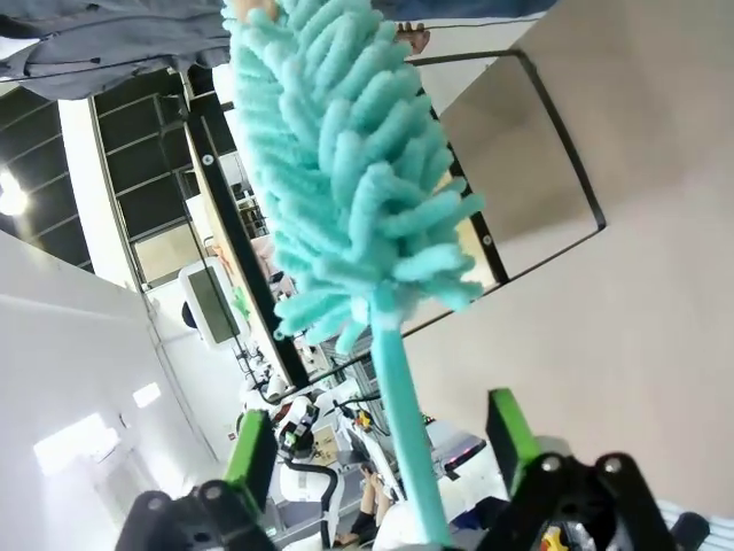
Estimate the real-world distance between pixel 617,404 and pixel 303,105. 19.9 inches
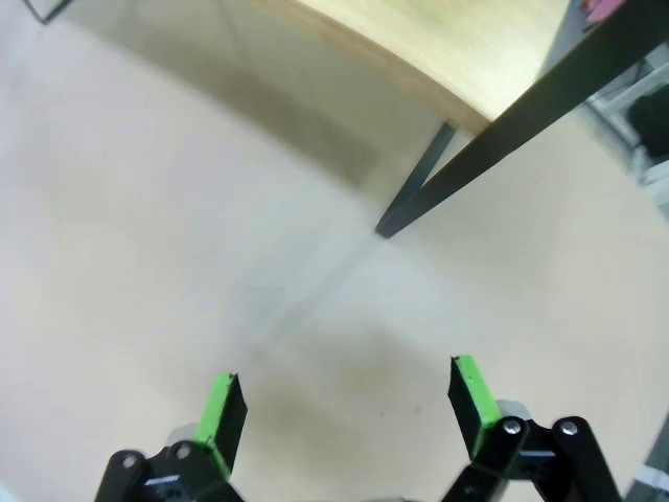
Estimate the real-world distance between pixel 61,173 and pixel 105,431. 8.5 inches
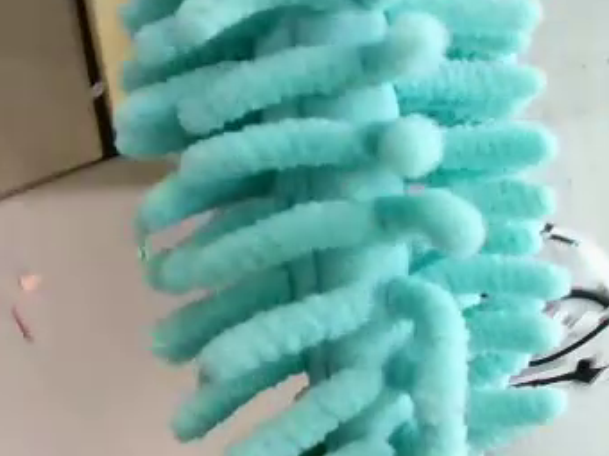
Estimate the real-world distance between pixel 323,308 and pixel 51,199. 19.4 inches
